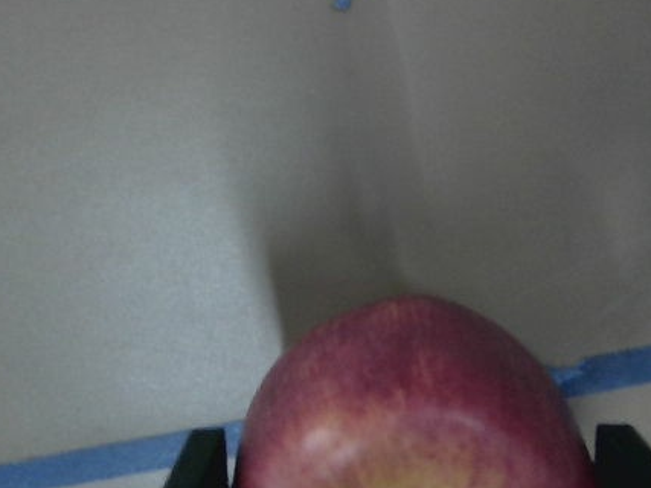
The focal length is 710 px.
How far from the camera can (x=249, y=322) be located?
0.588 feet

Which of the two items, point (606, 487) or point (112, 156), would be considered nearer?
point (606, 487)

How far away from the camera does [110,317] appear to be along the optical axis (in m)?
0.18

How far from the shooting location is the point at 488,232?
0.17 m

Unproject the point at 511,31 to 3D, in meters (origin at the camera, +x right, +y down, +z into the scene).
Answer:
(0.042, -0.048, 0.155)

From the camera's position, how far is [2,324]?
18.5cm

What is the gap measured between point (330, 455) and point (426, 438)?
0.02 meters

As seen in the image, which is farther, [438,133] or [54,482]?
[54,482]

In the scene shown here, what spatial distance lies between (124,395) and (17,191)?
58 mm

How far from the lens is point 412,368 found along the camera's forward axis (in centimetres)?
13.9

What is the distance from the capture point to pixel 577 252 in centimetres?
16.7

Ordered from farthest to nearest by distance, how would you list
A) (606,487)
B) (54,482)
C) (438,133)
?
1. (54,482)
2. (438,133)
3. (606,487)

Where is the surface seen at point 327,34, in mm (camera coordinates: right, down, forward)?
(0, -48, 159)

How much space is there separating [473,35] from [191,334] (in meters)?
0.10

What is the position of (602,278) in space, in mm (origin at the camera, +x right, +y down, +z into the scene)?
(66, 8, 168)

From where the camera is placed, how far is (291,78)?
162 mm

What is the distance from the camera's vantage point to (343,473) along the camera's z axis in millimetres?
132

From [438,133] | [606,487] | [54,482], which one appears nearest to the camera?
[606,487]

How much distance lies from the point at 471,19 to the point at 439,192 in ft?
0.13

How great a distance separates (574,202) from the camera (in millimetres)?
164

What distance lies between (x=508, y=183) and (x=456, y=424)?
61 millimetres

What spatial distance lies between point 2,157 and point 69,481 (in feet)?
0.29
